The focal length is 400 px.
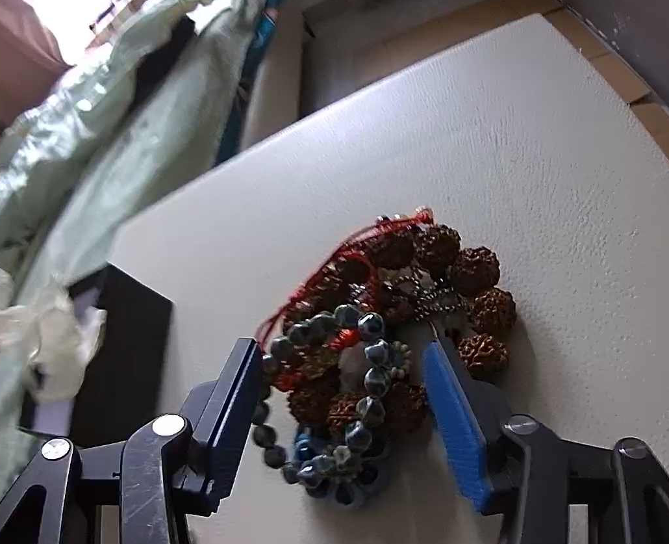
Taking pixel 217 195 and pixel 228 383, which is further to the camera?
pixel 217 195

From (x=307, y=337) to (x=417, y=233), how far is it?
0.058 meters

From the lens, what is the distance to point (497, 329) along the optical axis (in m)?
0.127

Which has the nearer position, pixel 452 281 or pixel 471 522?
pixel 471 522

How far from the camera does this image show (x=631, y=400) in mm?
98

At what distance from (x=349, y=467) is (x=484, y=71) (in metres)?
0.216

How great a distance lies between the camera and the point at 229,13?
79.3cm

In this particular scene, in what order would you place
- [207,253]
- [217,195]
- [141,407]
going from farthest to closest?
[217,195] → [207,253] → [141,407]

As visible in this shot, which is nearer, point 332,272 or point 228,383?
point 228,383

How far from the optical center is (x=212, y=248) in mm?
266

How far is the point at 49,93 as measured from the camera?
4.927ft

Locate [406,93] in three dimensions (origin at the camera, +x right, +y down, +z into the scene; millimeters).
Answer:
(45, -112, 232)

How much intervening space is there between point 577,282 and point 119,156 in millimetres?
623

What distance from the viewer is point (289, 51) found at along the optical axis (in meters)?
1.071

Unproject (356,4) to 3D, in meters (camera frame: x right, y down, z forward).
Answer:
(0.088, -1.105, 1.394)

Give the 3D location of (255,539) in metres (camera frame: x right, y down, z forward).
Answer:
(-0.035, 0.119, 0.147)

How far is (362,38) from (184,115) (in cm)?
93.4

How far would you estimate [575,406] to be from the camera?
109 millimetres

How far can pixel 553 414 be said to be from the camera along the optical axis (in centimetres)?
11.3

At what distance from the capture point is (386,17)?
3.970 ft

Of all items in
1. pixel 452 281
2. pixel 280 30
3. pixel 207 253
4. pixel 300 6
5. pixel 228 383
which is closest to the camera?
pixel 228 383

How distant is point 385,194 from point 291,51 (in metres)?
1.109

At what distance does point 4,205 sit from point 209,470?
955mm
